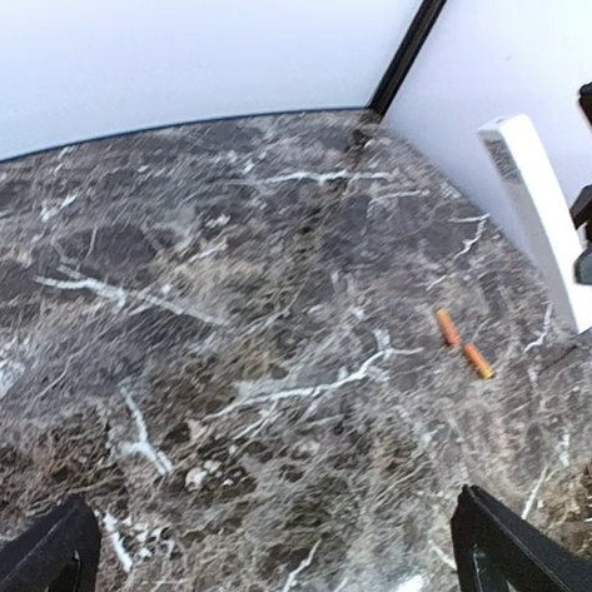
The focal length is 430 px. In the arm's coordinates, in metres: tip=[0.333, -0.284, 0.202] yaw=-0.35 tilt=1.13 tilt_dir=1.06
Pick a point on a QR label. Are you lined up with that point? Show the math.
QR label: pixel (501, 157)
Going straight down, the gripper lands at: (180, 561)
Gap right in the picture ≈ 0.127 m
Gap up in the picture ≈ 0.175 m
Picture right, in the arm's axes = (cos(yaw), sin(yaw)) = (cos(-0.35), sin(-0.35)) = (0.939, -0.343)
Picture up, in the arm's axes = (-sin(yaw), cos(yaw)) = (0.343, 0.939)
Move = gap right * picture right + gap up * picture up = 0.127 * (0.939, -0.343) + 0.175 * (0.343, 0.939) = (0.179, 0.121) m
New position = tip + move = (0.333, -0.284) + (0.179, 0.121) = (0.512, -0.163) m
Distance to move = sqrt(0.179^2 + 0.121^2) = 0.216 m
Lined up (within 0.02 m)? 0.216 >= 0.02, so no
